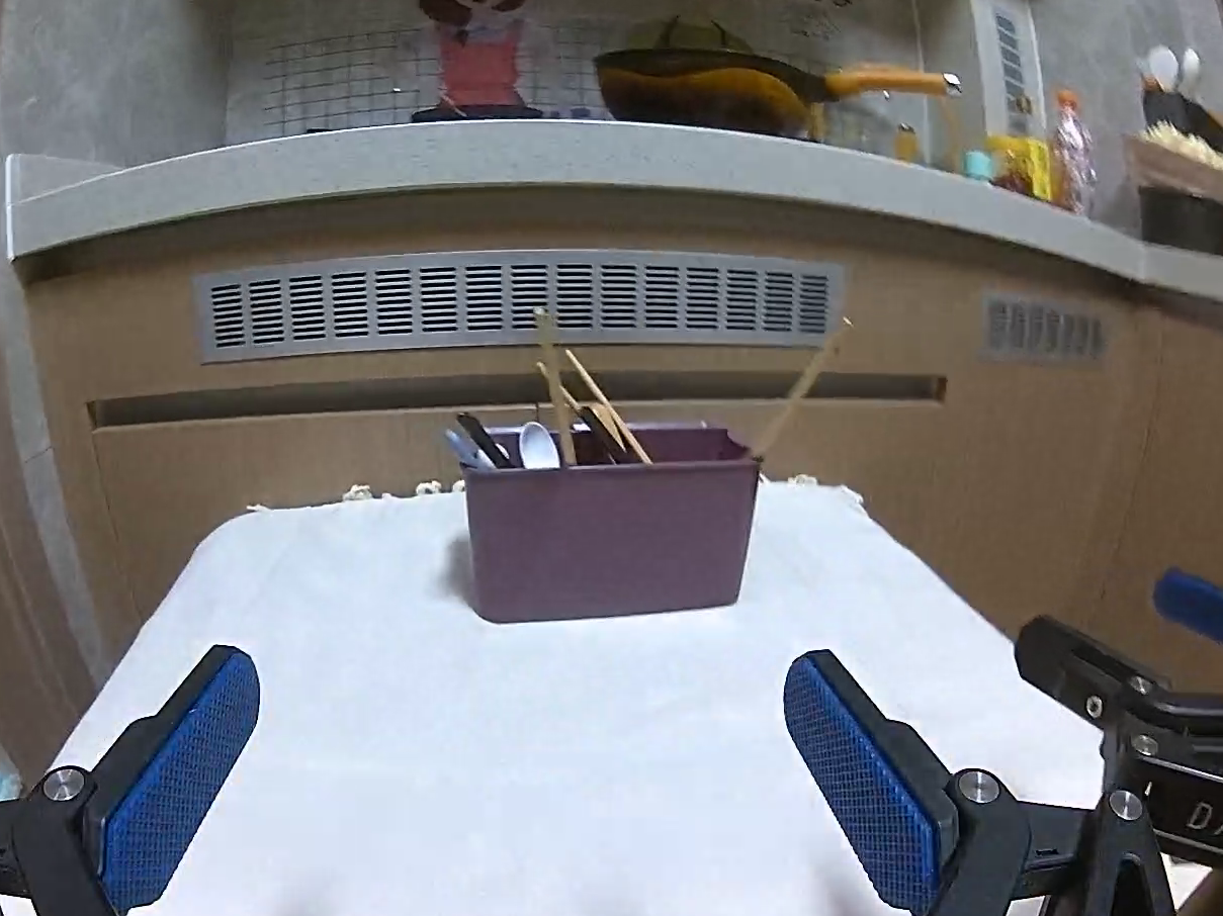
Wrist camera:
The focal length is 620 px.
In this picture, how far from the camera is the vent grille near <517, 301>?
506 millimeters

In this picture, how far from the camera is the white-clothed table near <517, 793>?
257 millimeters

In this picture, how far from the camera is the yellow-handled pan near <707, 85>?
613 millimeters

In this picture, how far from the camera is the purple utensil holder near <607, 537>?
373 millimeters

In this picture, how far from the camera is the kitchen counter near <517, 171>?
447 millimeters

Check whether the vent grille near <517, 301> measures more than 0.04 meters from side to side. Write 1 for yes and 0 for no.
1

